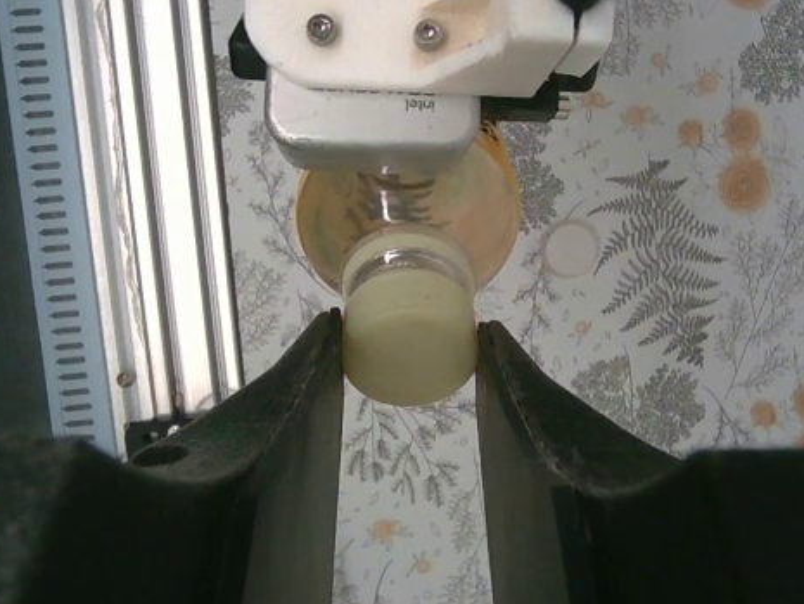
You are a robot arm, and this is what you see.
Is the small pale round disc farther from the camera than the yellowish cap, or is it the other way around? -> small pale round disc
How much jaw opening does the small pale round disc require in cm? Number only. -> 3.8
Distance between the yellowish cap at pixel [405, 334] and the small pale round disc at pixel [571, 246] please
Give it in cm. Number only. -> 37.2
